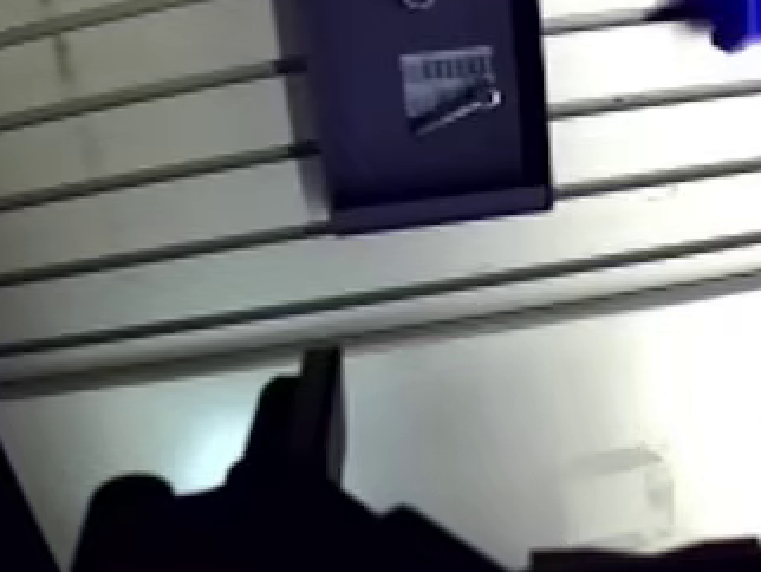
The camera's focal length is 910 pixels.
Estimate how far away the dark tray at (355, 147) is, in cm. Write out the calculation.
Physical size ≈ 13.1 cm
Edges: (295, 45), (540, 22)
Size in the image = √((540 - 295)² + (45 - 22)²) = 246 px
Depth = focal length · physical size / size in the image = 910 · 13.1 / 246 = 48.5 cm
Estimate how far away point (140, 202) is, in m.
0.528
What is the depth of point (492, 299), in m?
0.563
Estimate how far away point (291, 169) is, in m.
0.523
